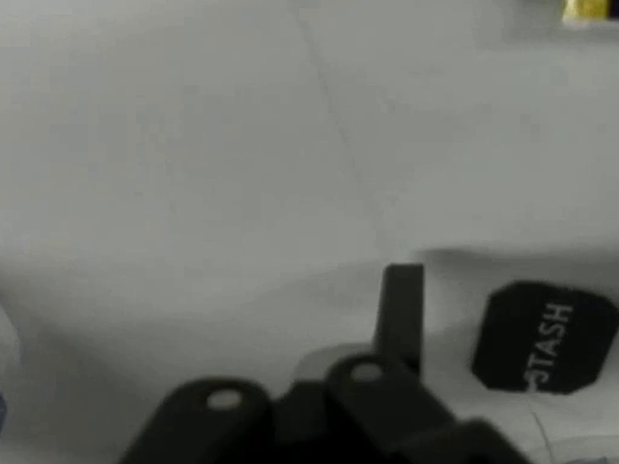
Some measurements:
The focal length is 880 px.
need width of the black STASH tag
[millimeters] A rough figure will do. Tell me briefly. About 29mm across.
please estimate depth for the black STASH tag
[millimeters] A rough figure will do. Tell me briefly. About 187mm.
